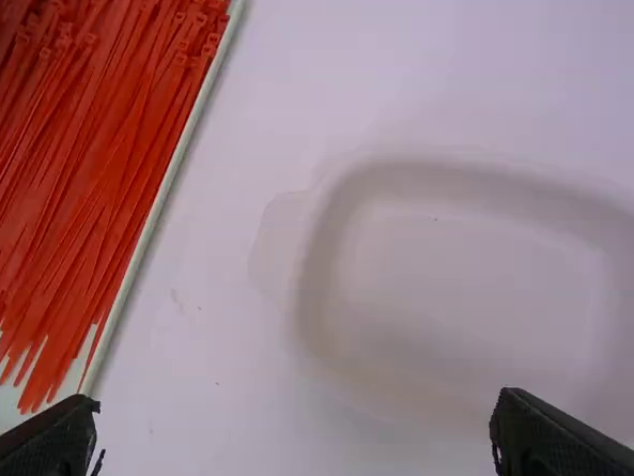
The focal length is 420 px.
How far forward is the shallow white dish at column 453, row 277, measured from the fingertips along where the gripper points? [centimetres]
15.0 cm

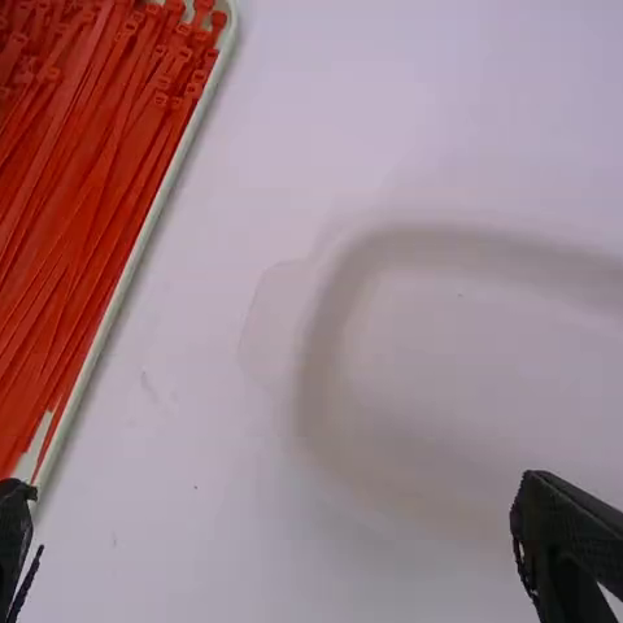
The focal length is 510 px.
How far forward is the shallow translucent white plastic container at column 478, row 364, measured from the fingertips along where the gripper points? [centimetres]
14.7 cm

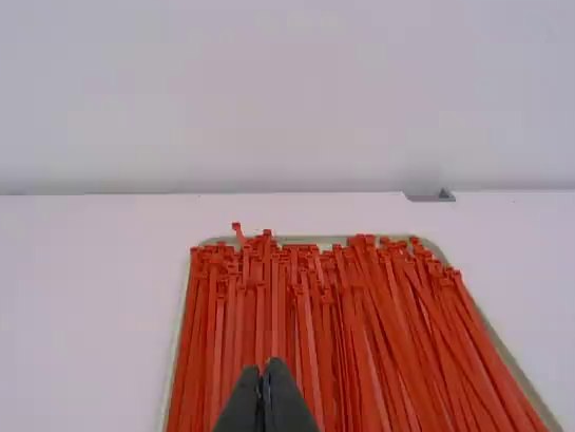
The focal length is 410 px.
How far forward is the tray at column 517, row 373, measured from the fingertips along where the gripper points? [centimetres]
16.2 cm

